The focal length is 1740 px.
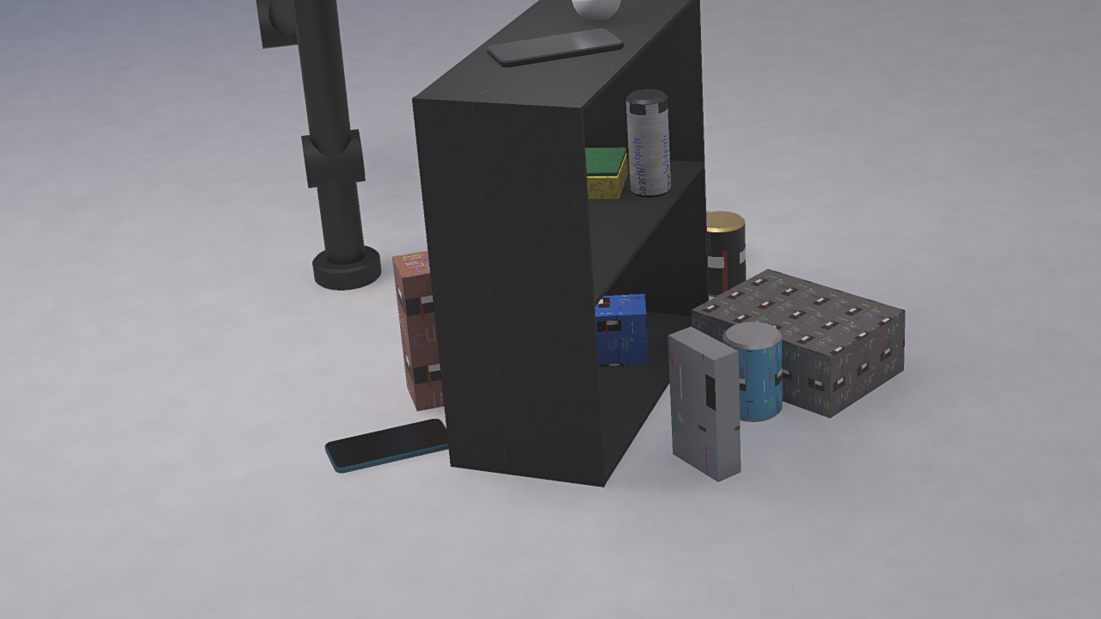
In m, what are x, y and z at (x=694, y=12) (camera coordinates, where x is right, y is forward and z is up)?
(0.190, 2.297, 0.392)

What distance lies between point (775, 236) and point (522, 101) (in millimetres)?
914

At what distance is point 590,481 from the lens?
2.102 meters

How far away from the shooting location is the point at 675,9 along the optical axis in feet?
7.286

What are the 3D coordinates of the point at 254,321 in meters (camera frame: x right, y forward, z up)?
(-0.441, 2.591, -0.019)

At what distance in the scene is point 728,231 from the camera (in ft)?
8.243

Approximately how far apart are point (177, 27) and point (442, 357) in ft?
7.378

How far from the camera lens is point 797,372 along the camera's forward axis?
2224 millimetres

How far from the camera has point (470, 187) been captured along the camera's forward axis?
1985 mm

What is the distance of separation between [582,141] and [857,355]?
0.531 meters

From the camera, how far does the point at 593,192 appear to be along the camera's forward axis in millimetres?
2280

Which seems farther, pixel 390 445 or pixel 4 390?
pixel 4 390

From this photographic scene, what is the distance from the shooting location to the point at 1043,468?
207.2 cm

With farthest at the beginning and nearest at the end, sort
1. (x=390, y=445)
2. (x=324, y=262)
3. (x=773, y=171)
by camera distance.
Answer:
(x=773, y=171), (x=324, y=262), (x=390, y=445)

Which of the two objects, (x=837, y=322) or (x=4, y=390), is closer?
(x=837, y=322)

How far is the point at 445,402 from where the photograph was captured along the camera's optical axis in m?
2.128

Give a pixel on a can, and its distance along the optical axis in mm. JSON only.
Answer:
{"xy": [725, 251], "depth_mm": 2525}

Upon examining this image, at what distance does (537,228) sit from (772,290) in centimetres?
50.1
